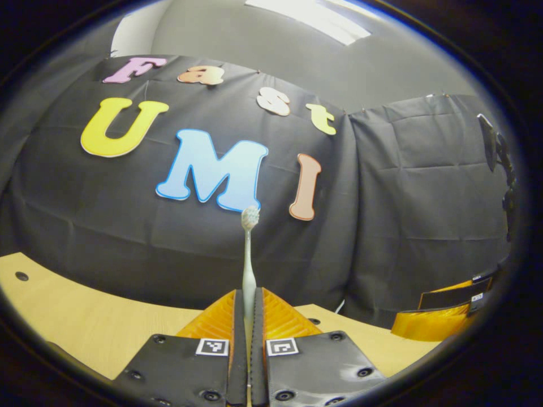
**Question:** How far does the camera sit from pixel (x=322, y=250)?
**Answer:** 0.902 m

**Question:** Report the depth value at pixel (x=349, y=259).
**Answer:** 0.997 m

**Question:** Which object lies further away from the lens, pixel (x=393, y=245) or pixel (x=177, y=293)?
**Answer:** pixel (x=393, y=245)

**Question:** If you stretched a string from pixel (x=189, y=336) straight to pixel (x=322, y=250), how long would it be?
**Answer:** 0.923 m

**Question:** whats closer to the camera pixel (x=189, y=336) or pixel (x=202, y=113)
**Answer:** pixel (x=189, y=336)

**Question:** In this picture, how far from the camera is pixel (x=342, y=126)?
**Answer:** 1.205 m

